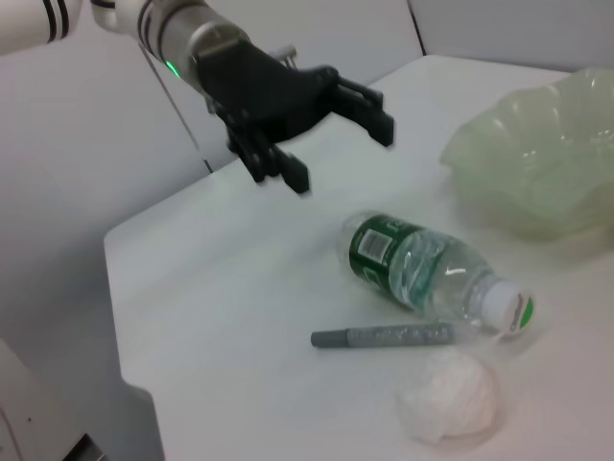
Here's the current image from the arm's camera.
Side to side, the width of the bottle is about 2.4 inches.
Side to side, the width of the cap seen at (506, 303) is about 1.2 inches.
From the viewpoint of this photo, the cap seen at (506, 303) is 14.4 inches away.
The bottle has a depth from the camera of 16.3 inches.
